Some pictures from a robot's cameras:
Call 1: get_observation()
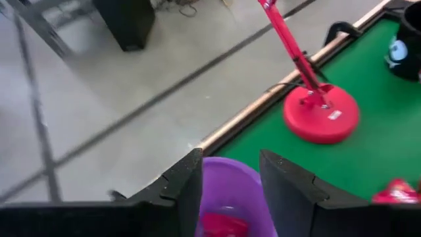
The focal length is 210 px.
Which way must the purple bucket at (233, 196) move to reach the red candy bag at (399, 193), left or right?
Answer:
right
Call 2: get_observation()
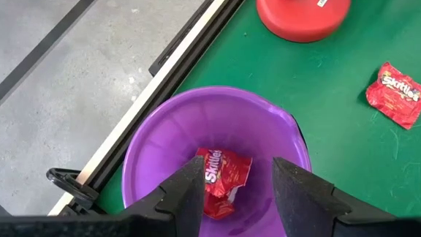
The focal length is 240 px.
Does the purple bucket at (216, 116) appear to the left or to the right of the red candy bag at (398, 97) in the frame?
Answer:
left
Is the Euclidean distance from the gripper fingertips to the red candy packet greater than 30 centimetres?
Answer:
no
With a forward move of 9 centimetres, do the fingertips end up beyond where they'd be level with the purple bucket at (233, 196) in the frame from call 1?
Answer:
no
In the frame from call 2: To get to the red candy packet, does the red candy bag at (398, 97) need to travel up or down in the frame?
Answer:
down
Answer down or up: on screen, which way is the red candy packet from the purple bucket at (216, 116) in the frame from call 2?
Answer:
down
